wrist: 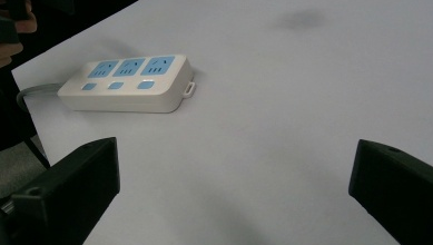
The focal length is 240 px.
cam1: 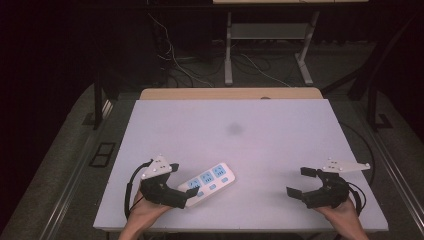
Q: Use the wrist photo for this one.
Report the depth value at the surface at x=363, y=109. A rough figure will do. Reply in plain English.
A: The camera is separated from the surface at x=363, y=109 by 20 cm.
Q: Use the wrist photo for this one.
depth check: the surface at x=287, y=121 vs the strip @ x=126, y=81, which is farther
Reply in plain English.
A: Looking at the surface at x=287, y=121 and the strip @ x=126, y=81, the one further back is the strip @ x=126, y=81.
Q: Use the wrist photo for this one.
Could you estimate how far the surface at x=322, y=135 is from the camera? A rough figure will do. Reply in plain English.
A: The camera depth at the surface at x=322, y=135 is 19 cm.
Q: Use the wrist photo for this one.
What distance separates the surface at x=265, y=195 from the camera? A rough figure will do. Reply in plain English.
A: The estimated depth of the surface at x=265, y=195 from the camera is 17 cm.
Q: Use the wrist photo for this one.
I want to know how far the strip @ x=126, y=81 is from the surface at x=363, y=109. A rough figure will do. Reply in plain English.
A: The 3D distance between the strip @ x=126, y=81 and the surface at x=363, y=109 comes to 24 cm.
